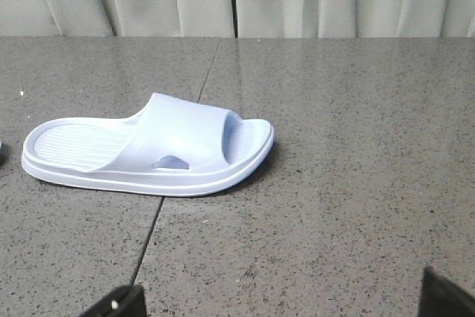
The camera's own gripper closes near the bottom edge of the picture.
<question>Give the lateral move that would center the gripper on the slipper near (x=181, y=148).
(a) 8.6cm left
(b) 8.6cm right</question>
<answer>(a) 8.6cm left</answer>
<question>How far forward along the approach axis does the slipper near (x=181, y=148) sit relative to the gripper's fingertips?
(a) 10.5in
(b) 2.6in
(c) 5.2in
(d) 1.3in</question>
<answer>(a) 10.5in</answer>
